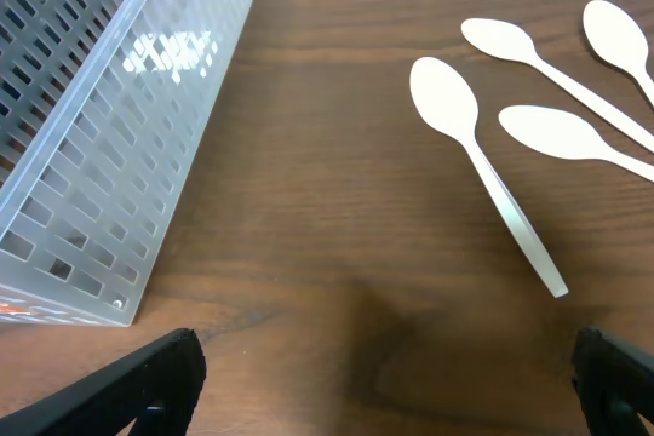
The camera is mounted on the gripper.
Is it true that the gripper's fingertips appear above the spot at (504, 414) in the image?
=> Yes.
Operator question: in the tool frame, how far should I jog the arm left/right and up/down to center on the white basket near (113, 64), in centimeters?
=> Left 12.2 cm; up 6.0 cm.
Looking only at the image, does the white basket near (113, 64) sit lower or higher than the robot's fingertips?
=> Higher.
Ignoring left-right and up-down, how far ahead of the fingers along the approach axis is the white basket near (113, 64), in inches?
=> 4.6 in.
